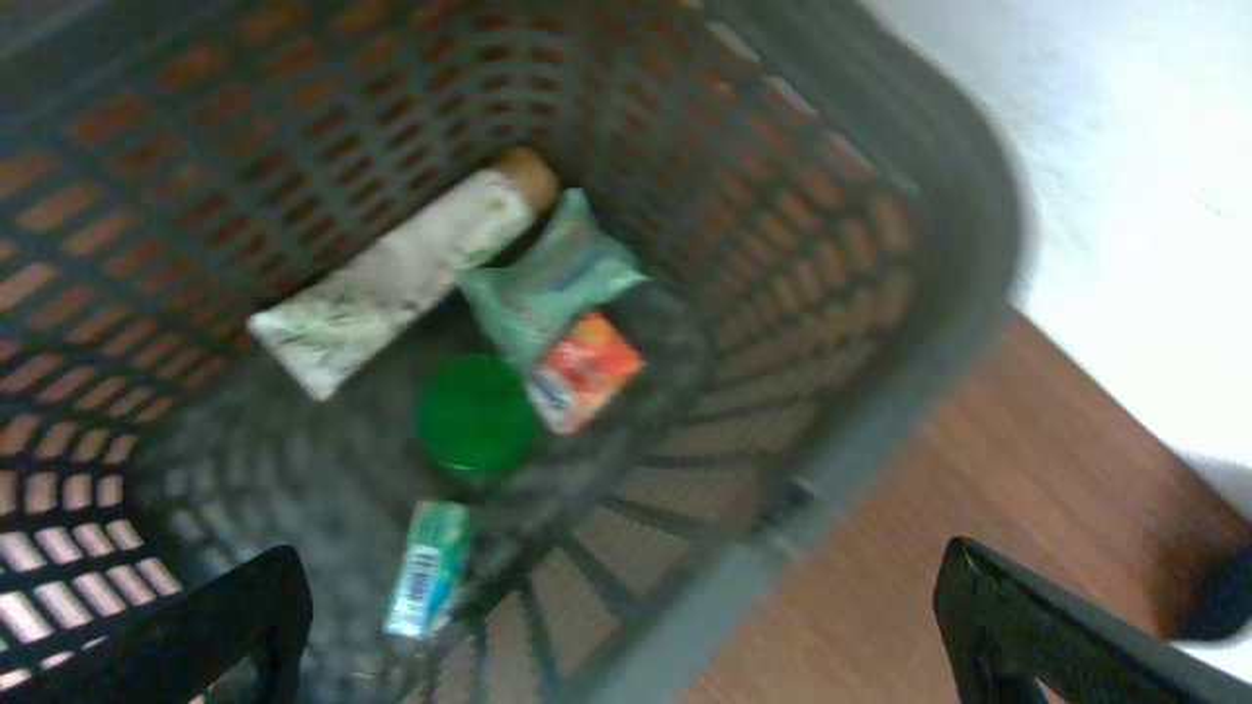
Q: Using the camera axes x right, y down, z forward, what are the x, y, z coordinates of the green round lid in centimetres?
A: (-8.4, 3.4, 35.2)
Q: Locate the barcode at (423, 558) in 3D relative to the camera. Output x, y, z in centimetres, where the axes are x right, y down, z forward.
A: (-11.5, 11.6, 35.7)
